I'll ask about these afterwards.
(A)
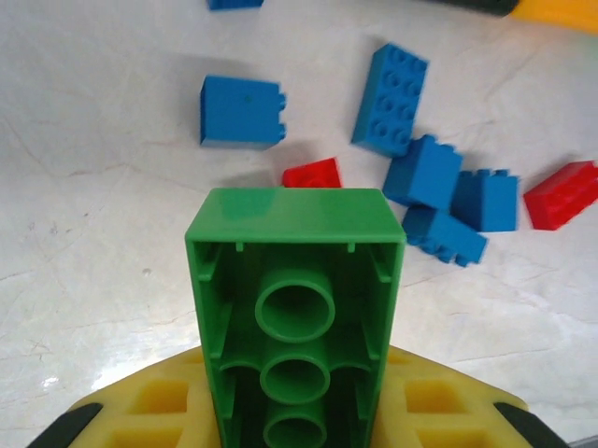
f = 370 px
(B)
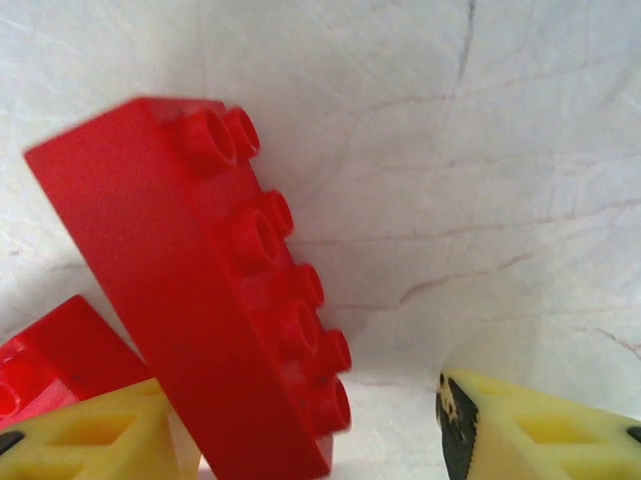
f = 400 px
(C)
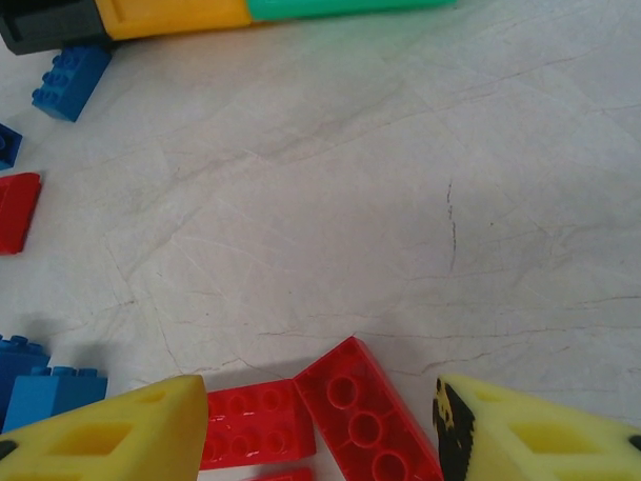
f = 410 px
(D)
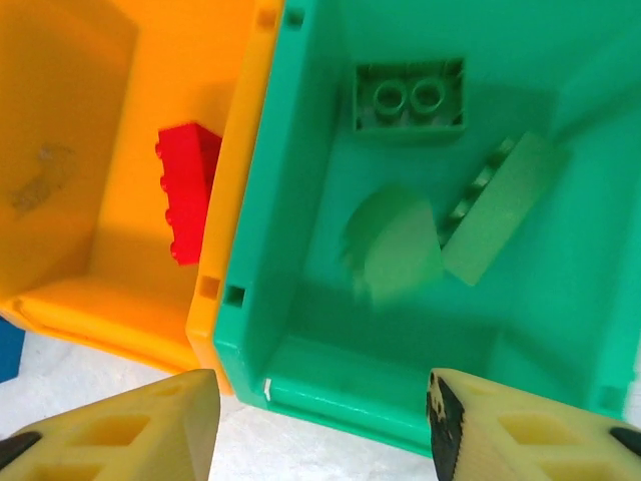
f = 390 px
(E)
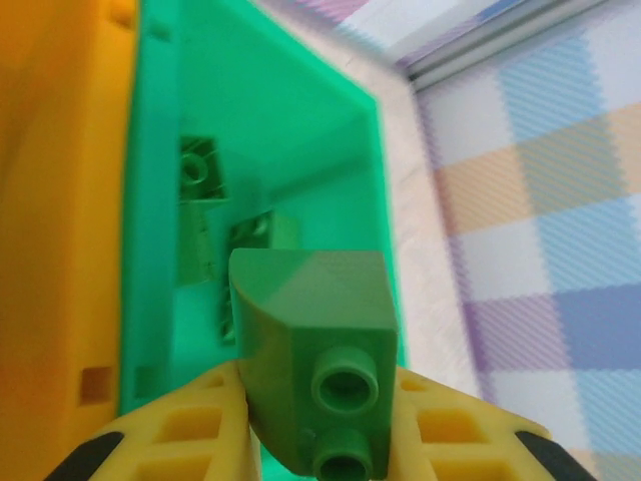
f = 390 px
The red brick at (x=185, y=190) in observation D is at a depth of 17.9cm.
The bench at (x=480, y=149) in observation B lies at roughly 7.5cm from the camera.
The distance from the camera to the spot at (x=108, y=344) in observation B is 9.3cm.
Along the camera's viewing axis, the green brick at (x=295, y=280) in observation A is 5.8cm out.
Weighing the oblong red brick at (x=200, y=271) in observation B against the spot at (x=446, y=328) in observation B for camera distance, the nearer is the oblong red brick at (x=200, y=271) in observation B.
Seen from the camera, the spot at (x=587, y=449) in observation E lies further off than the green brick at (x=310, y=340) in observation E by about 37.6cm.
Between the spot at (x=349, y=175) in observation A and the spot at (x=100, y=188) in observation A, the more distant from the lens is the spot at (x=349, y=175) in observation A.
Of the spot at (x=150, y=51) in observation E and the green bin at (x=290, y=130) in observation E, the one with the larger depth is the green bin at (x=290, y=130) in observation E.
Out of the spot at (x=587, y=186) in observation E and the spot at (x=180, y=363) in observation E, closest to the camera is the spot at (x=180, y=363) in observation E.
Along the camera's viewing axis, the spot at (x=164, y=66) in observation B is 7.5cm out.
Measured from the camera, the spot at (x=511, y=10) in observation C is 22.2cm away.
